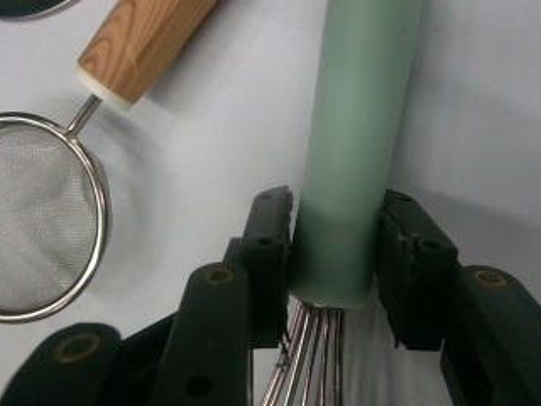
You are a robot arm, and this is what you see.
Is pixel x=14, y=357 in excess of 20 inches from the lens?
No.

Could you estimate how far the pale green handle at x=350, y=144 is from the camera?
3.3 inches.

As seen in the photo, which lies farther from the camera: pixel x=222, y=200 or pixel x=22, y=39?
Pixel x=22, y=39.

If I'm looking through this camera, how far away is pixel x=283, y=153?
4.7 inches.

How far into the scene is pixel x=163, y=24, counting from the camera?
4.4 inches.

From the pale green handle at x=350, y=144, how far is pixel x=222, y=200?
2.3 inches.

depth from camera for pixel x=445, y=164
4.0 inches.

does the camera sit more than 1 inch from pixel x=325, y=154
Yes.

